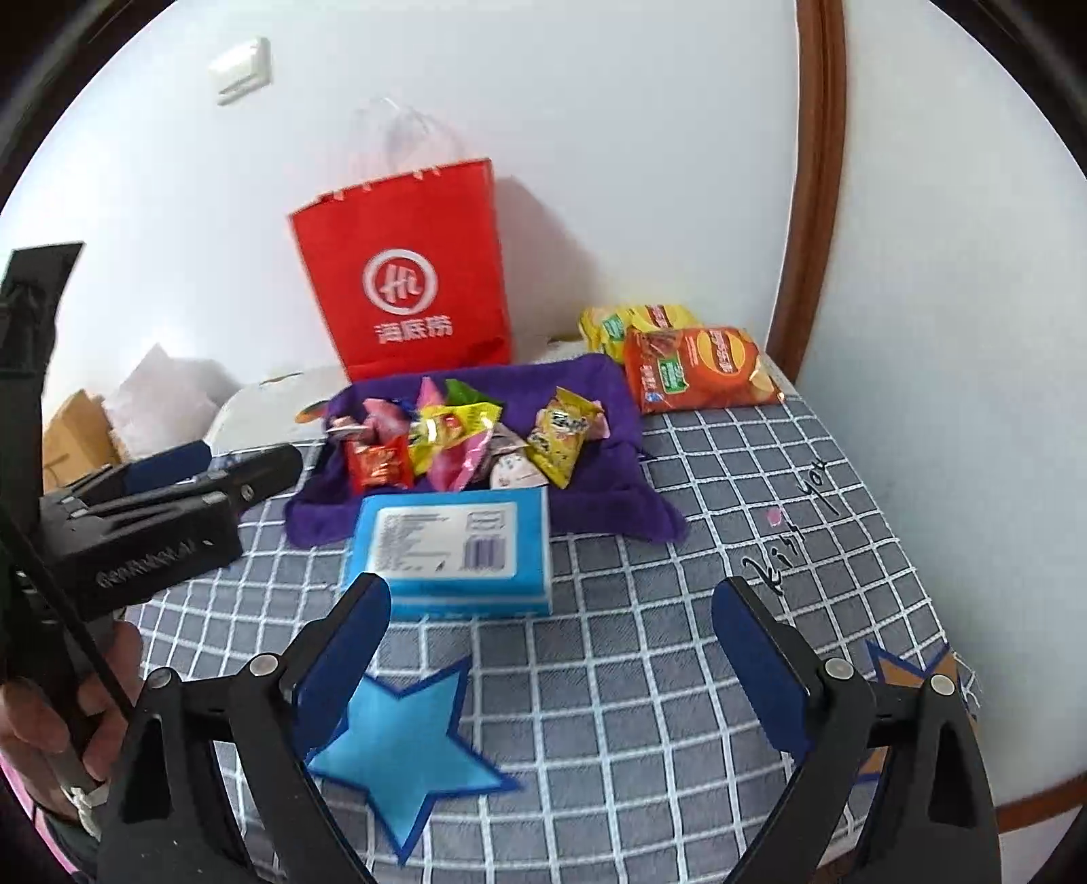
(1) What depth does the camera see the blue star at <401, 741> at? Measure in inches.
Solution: 9.5 inches
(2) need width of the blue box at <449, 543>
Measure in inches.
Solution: 3.9 inches
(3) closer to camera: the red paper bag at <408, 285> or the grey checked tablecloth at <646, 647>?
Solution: the grey checked tablecloth
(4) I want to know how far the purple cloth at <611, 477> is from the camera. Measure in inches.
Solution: 15.2 inches
